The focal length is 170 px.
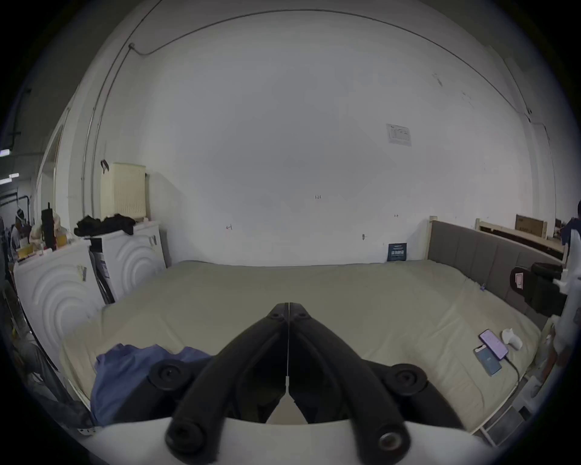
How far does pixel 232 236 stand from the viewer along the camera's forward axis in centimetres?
122.2

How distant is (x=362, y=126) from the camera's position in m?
1.027

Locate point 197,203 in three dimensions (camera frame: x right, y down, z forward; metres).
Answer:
(-0.723, -0.230, 1.190)

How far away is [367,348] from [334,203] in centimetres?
92.3

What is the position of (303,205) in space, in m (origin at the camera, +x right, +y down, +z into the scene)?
(0.088, -0.193, 1.159)

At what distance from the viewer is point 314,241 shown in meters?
1.200

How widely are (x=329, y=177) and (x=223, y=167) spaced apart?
75.9 cm

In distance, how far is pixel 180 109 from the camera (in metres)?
1.040

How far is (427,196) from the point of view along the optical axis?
3.590 ft

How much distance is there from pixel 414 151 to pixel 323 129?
756mm

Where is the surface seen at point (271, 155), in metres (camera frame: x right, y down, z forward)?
(-0.130, -0.538, 1.104)

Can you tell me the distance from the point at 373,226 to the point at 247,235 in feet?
3.028

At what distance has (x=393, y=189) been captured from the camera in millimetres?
1105

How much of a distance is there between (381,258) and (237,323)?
1.114m

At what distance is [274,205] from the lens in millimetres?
1168

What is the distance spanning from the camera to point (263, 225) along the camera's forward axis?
1196 mm

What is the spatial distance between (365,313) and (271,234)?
80.3cm

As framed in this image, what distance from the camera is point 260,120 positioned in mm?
1057
